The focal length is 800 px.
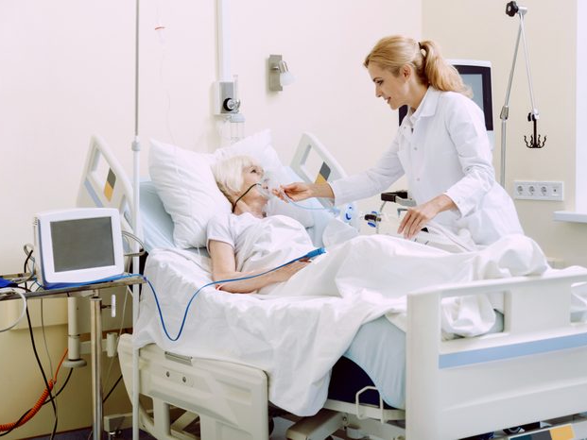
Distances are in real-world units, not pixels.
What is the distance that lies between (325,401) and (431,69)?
1.26m

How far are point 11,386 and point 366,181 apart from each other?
5.29 feet

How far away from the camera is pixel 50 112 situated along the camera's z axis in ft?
10.4

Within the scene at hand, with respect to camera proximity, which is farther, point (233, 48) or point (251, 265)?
point (233, 48)

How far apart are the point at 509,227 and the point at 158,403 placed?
1.33m

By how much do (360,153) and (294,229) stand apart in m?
1.30

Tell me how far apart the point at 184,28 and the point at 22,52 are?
729 mm

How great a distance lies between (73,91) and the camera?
3220mm

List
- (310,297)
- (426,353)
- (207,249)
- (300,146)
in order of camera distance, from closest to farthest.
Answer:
(426,353)
(310,297)
(207,249)
(300,146)

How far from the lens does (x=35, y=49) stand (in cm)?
313

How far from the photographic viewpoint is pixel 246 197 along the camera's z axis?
3062mm

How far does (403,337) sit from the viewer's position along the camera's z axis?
6.15 ft

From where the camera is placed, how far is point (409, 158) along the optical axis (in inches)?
113

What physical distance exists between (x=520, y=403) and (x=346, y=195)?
1267 mm

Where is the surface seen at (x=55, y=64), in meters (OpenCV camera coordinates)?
(-0.95, -0.62, 3.17)

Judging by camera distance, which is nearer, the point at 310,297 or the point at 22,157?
the point at 310,297

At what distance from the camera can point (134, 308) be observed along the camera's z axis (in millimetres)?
2655

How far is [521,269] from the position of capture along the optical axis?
198 cm

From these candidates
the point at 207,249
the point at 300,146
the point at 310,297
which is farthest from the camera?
the point at 300,146

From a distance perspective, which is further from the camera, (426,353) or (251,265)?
(251,265)

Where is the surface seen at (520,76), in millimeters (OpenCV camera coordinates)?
(1095, -691, 3846)

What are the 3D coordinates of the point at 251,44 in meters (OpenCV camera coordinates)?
(-0.19, -0.82, 3.72)

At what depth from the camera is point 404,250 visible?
7.14 feet
